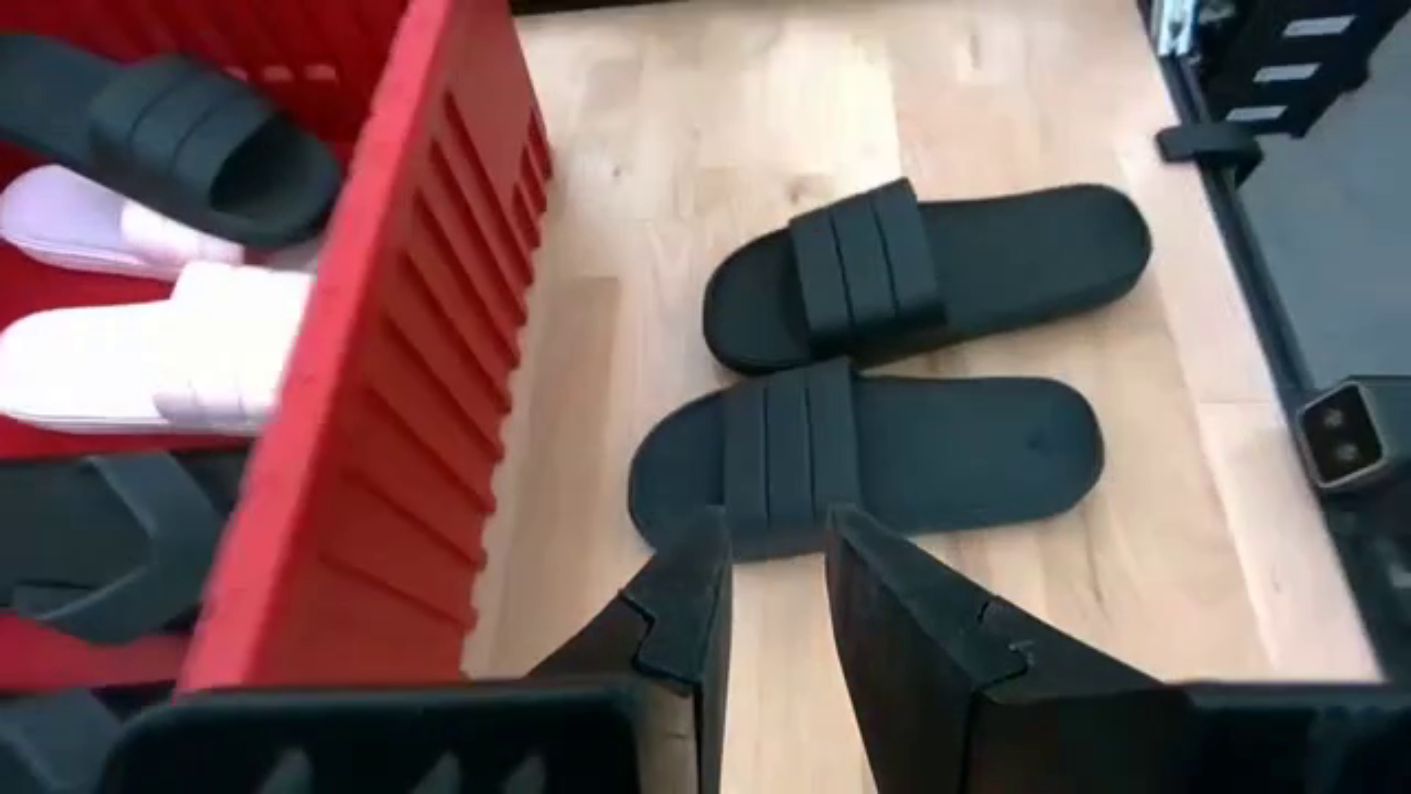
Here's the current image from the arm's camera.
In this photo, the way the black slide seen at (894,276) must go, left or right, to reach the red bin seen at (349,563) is left.
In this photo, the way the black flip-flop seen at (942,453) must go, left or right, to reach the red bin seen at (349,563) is left.
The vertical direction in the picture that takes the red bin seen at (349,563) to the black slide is up.
